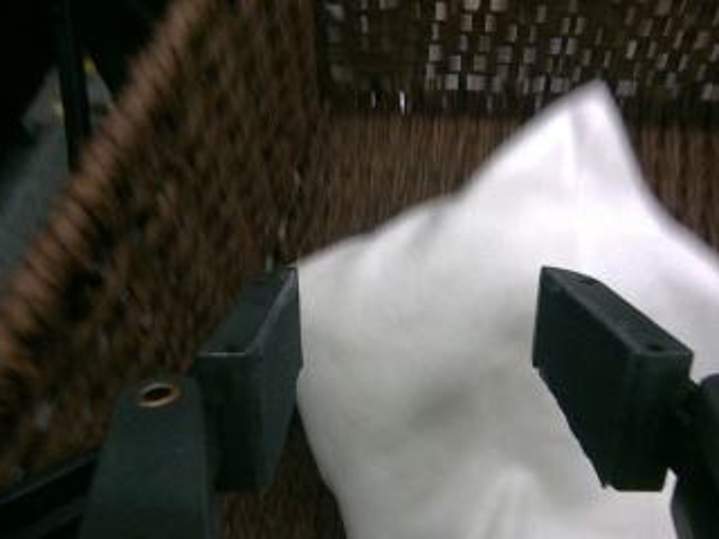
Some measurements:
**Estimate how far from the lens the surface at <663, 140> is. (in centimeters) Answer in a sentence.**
From the viewpoint of this photo, the surface at <663, 140> is 24.1 centimeters away.

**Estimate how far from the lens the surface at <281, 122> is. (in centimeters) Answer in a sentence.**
From the viewpoint of this photo, the surface at <281, 122> is 21.2 centimeters away.

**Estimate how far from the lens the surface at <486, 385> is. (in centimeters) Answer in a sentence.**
From the viewpoint of this photo, the surface at <486, 385> is 18.3 centimeters away.

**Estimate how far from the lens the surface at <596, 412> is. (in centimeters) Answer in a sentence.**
From the viewpoint of this photo, the surface at <596, 412> is 7.8 centimeters away.

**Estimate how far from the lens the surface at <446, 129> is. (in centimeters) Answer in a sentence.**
From the viewpoint of this photo, the surface at <446, 129> is 25.5 centimeters away.

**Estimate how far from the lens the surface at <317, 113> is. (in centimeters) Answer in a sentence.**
From the viewpoint of this photo, the surface at <317, 113> is 25.7 centimeters away.

